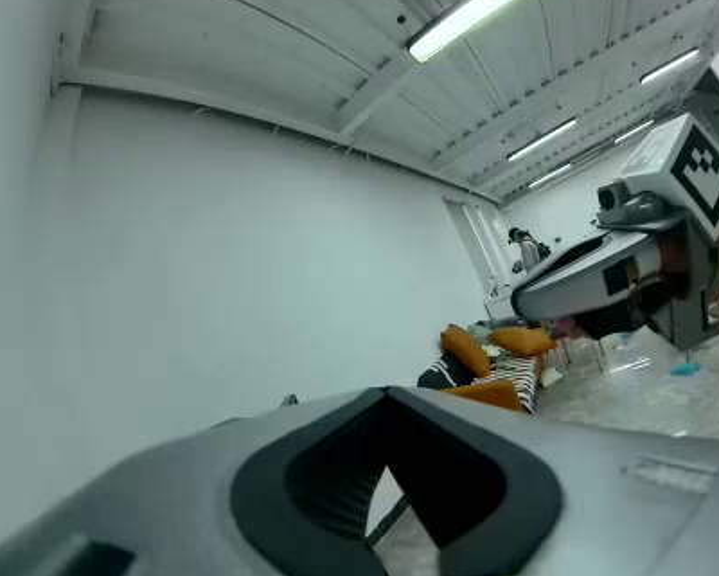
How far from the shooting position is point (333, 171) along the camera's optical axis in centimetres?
220.9

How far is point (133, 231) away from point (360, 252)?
1475 mm

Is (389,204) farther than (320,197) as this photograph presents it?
Yes

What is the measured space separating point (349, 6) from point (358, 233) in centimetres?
161.1

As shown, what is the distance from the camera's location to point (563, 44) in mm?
1637

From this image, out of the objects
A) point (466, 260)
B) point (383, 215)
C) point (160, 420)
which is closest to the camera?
point (160, 420)

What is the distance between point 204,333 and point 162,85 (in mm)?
1420

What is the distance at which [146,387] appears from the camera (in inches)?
35.77

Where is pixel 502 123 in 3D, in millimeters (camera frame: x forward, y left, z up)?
(2760, -1787, 2036)

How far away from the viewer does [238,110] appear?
4.988ft

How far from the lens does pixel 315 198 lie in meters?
1.94

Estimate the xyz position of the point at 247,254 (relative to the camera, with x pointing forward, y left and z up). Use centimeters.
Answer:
(142.9, 61.9, 17.5)

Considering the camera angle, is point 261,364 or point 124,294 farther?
point 261,364

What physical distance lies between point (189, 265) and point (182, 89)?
1.08 m

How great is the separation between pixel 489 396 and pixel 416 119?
8.641ft

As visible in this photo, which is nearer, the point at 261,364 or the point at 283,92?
the point at 261,364

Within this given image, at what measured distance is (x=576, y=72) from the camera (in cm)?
200.2

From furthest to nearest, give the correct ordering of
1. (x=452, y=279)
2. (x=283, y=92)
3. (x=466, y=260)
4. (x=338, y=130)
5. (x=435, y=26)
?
1. (x=466, y=260)
2. (x=452, y=279)
3. (x=338, y=130)
4. (x=283, y=92)
5. (x=435, y=26)

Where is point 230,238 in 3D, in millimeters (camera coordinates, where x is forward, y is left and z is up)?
(1391, 703, 259)

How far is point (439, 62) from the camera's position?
174.9 cm

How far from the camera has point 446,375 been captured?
2100 millimetres

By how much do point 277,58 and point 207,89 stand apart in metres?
0.51

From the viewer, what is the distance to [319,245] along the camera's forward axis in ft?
5.93
